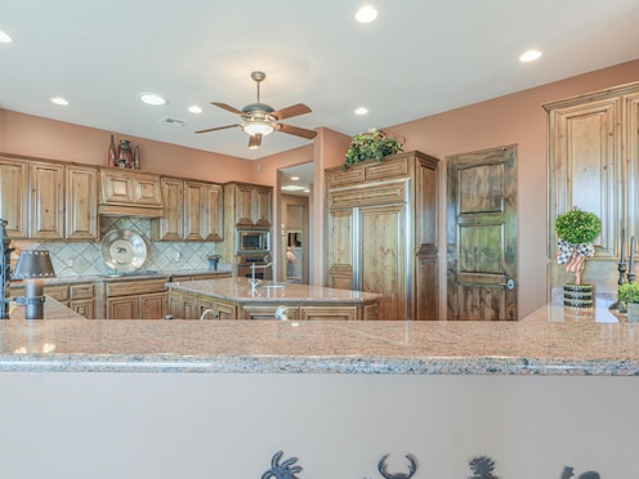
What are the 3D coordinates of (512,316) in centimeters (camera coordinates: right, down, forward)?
(197, 79, 385)

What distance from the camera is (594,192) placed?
260 centimetres

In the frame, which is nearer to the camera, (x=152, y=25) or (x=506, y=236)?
(x=152, y=25)

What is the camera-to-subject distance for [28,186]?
383cm

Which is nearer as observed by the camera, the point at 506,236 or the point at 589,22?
the point at 589,22

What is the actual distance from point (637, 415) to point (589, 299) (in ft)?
6.67

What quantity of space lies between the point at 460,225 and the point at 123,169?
14.0 ft

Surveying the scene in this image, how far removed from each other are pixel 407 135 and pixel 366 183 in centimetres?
89

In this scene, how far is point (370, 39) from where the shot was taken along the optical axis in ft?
9.03

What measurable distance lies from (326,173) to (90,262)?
3.38 metres

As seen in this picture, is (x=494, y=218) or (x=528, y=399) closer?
(x=528, y=399)

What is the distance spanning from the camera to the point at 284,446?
0.74m

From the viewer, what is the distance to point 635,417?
0.74 m

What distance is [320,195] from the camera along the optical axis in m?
4.85

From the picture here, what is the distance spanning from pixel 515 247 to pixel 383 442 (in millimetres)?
3600

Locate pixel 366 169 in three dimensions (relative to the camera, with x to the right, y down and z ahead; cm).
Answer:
(55, -84, 439)

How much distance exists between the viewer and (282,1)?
228 cm

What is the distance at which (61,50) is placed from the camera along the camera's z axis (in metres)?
2.75

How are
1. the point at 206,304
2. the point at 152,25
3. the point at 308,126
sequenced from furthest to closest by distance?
the point at 308,126 → the point at 206,304 → the point at 152,25

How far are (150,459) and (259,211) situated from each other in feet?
17.6

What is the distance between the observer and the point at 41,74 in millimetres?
3102

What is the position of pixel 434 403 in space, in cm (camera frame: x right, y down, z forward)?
(23, 33, 75)

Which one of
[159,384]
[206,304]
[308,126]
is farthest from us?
[308,126]
